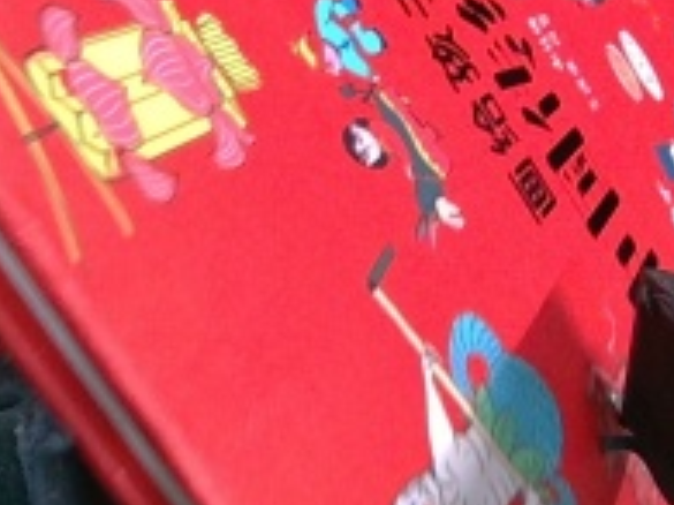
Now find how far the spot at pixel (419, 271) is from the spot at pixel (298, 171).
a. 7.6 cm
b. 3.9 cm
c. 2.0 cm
c. 2.0 cm
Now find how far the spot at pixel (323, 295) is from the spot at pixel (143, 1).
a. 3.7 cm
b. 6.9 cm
a. 3.7 cm
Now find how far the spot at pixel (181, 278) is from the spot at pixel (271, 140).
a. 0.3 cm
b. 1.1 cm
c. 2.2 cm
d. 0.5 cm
c. 2.2 cm
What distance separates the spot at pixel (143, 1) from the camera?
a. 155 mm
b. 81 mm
b. 81 mm
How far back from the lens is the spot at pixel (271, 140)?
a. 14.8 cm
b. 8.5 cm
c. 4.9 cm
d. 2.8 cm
b. 8.5 cm
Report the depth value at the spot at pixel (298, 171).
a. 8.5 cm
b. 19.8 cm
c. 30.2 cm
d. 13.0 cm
a. 8.5 cm
